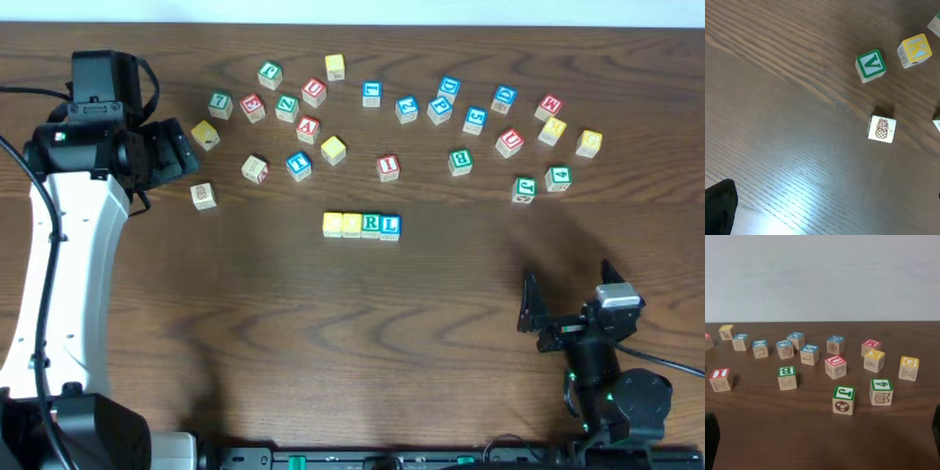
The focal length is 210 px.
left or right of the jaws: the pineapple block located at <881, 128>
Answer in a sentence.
Compared with the jaws, the pineapple block located at <881, 128> is off to the right.

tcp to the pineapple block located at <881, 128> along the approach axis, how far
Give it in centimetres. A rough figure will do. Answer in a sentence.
Along the tool axis, the pineapple block located at <881, 128> sits beyond the tool tip by 16 centimeters.

